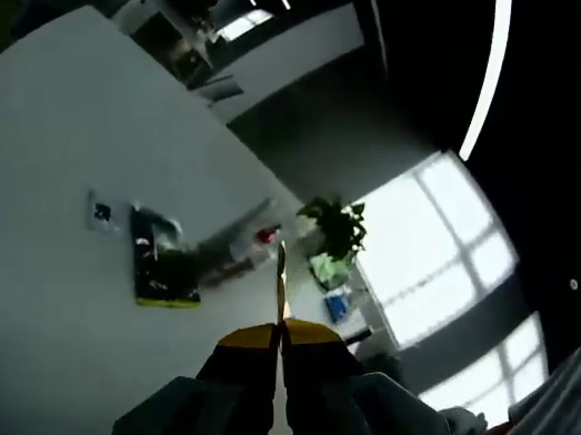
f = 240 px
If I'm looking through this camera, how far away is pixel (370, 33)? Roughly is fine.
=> 2.3 m
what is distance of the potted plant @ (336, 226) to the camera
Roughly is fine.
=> 1.2 m
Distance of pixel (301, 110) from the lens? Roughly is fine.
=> 3.2 m
